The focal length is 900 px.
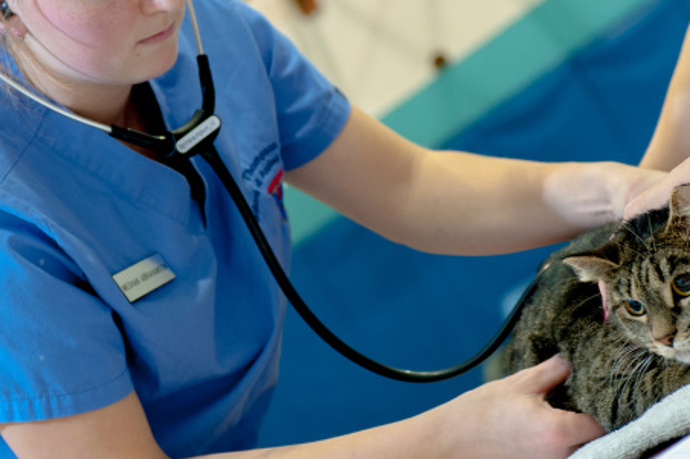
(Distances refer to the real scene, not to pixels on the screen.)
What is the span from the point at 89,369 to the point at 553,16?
192 centimetres

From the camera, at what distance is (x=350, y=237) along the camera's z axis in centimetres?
216

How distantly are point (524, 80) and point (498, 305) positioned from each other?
59 centimetres

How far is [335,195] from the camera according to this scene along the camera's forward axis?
1.27 m

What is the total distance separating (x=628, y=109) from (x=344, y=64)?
0.98 meters

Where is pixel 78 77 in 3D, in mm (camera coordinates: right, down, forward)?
(-283, -162, 938)

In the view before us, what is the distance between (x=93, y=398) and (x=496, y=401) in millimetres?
369

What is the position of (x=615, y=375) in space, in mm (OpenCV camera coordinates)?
(266, 143, 899)

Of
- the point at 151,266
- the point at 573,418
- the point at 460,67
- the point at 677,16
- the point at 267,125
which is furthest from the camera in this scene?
the point at 460,67

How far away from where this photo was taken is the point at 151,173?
101 cm

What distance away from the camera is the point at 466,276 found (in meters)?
2.18

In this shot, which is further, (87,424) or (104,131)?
(104,131)

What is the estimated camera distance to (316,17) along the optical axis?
9.27 feet

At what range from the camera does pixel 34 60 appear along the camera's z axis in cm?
96

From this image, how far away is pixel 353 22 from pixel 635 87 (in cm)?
100

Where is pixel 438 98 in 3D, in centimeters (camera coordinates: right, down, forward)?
(27, -37, 253)

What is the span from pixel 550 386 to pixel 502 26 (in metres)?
2.01

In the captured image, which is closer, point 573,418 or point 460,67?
point 573,418

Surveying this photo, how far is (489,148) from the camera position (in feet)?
7.30

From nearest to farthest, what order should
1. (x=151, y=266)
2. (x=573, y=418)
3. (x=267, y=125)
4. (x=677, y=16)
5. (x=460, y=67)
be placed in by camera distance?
(x=573, y=418), (x=151, y=266), (x=267, y=125), (x=677, y=16), (x=460, y=67)

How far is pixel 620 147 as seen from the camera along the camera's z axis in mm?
2188

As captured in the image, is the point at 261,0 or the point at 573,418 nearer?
the point at 573,418

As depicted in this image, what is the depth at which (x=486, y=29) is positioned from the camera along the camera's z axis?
2.74 metres
